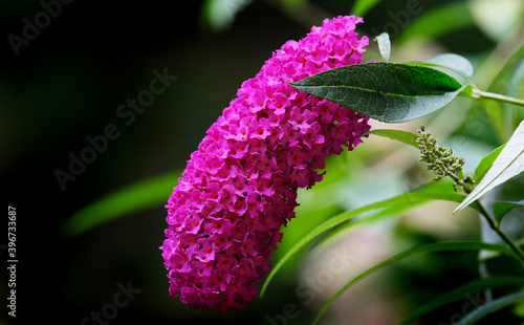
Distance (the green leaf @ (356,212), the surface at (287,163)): 4.0 cm
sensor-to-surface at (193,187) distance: 37.6 cm
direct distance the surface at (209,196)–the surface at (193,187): 1.0 cm
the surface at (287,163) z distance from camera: 38.0 cm
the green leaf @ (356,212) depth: 37.6 cm
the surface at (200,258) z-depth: 36.9 cm
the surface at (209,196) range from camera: 37.1 cm
